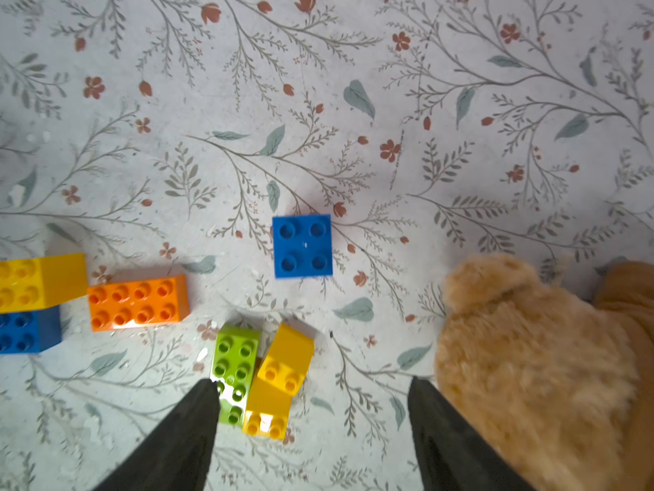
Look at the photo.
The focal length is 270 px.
Distance, please: fingertips to the brown plush toy at (562, 373). Roughly is fine.

0.14 metres

